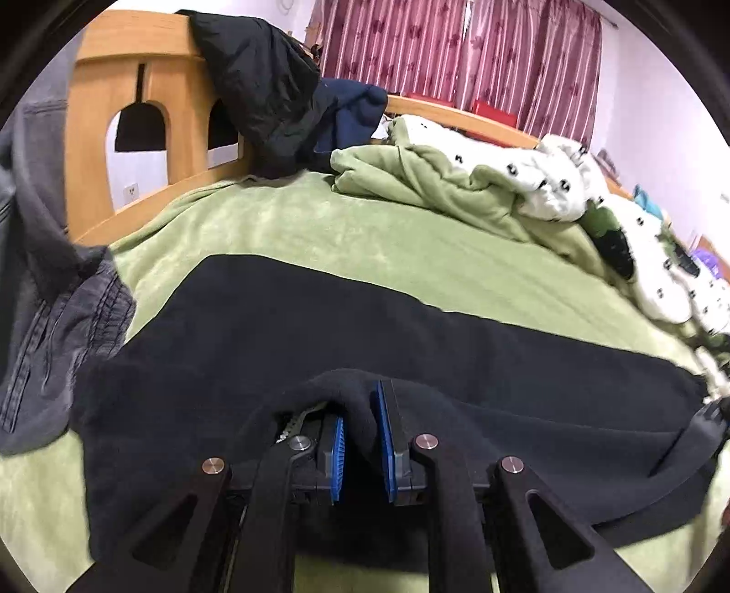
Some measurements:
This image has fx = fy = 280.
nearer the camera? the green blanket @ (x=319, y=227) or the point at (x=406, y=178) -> the green blanket @ (x=319, y=227)
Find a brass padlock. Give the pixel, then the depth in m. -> no brass padlock in view
